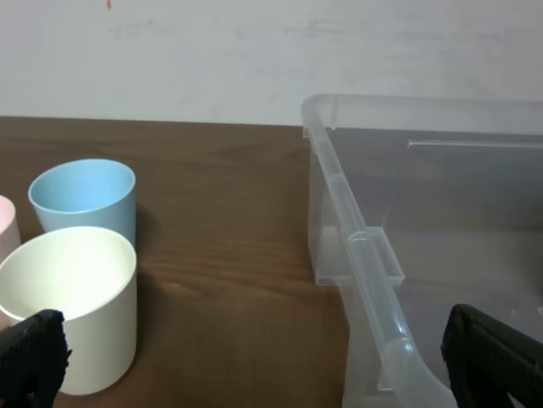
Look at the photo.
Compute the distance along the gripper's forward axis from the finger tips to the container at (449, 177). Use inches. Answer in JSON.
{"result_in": 10.0}
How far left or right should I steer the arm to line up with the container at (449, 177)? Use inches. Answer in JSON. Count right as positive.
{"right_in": 7.1}
